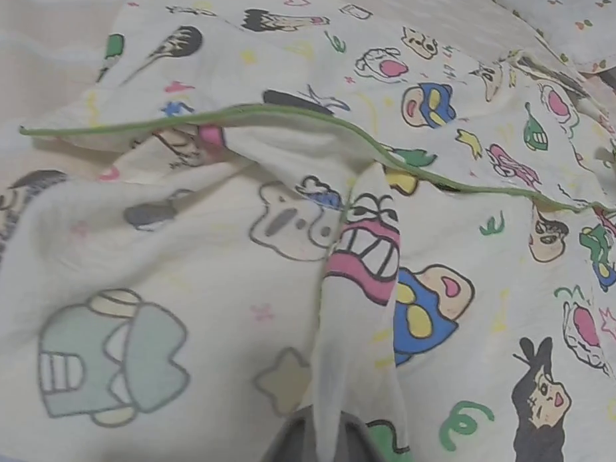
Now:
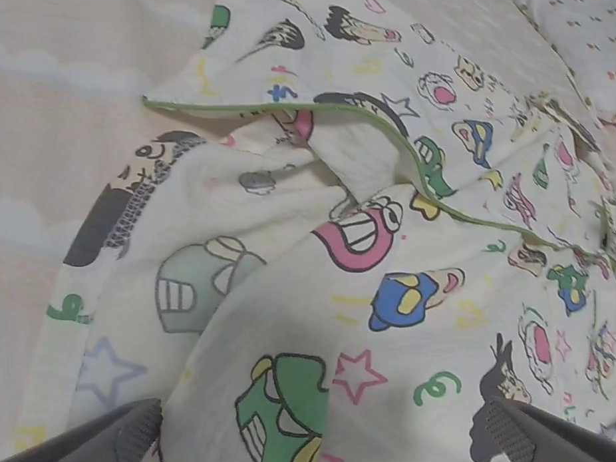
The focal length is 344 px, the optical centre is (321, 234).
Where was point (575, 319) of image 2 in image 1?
[614, 291]
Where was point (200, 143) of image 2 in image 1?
[58, 182]
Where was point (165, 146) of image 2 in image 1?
[18, 192]
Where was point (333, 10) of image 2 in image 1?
[250, 12]
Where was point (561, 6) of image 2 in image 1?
out of view
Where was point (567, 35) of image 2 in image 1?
out of view
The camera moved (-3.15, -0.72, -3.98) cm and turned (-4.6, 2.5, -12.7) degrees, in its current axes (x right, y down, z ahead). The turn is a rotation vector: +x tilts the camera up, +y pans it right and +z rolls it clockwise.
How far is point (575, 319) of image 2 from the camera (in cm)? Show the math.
Same point in image 1: (614, 291)
Lens distortion: too large to triangulate
Estimated depth ≈ 22.4 cm
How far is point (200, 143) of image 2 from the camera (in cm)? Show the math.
Same point in image 1: (58, 182)
Lens distortion: too large to triangulate
Estimated depth ≈ 12.6 cm
